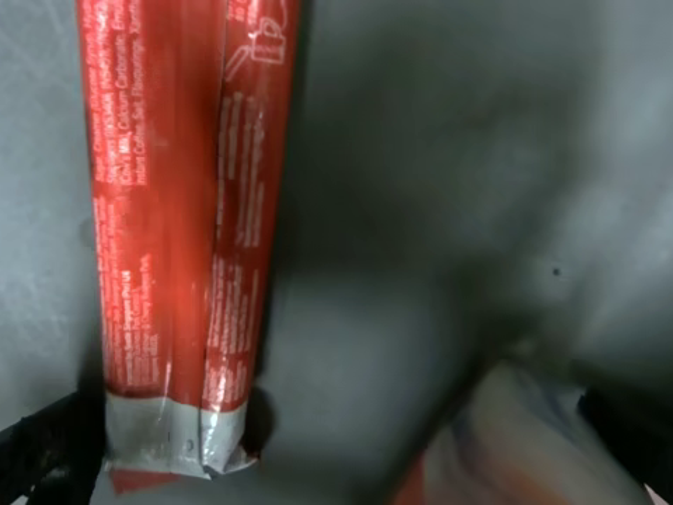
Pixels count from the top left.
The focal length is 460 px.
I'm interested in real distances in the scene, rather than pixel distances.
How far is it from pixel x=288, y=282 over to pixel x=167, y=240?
about 2.6 cm
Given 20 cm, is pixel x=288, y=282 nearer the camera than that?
yes
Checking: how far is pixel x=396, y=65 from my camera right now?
about 7.4 cm
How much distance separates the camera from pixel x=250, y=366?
about 8.4 cm
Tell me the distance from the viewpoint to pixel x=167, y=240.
about 7.0 cm
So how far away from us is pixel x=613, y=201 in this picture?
about 8.8 cm
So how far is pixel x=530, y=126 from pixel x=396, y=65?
about 2.7 cm
